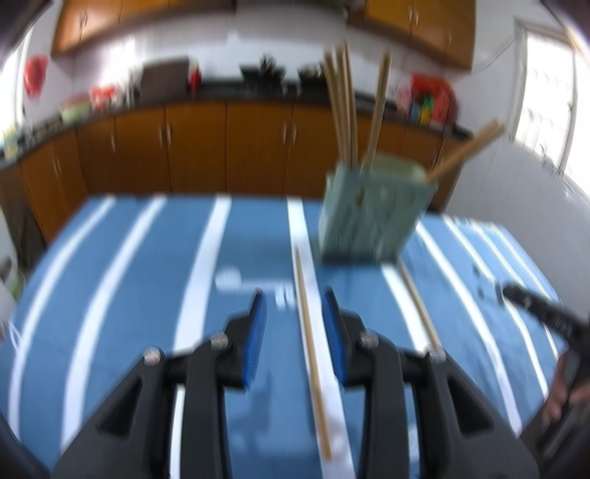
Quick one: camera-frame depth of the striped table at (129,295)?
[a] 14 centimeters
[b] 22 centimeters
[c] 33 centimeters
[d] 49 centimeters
[b]
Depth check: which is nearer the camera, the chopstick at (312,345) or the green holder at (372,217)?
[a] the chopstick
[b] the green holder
[a]
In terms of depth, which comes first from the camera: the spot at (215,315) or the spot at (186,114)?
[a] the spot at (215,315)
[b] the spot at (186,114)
[a]
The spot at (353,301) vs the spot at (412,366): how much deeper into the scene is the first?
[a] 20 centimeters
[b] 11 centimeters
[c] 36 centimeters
[a]
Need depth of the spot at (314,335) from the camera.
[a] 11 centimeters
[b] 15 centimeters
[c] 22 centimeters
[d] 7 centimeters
[c]
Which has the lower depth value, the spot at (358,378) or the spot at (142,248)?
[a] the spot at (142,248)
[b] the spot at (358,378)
[b]
